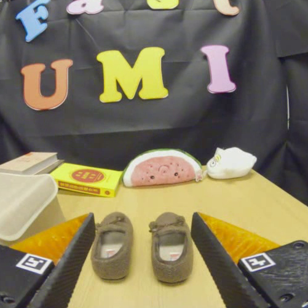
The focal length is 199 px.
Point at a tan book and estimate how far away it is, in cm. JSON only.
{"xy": [29, 163], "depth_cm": 68.7}
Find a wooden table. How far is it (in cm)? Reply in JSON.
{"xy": [278, 203], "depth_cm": 46.2}
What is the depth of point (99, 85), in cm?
100.8
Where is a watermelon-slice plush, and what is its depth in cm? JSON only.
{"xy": [162, 168], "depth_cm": 70.7}
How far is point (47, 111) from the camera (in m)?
1.00
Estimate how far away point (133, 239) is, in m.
0.41
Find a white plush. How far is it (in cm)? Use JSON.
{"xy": [231, 162], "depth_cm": 67.7}
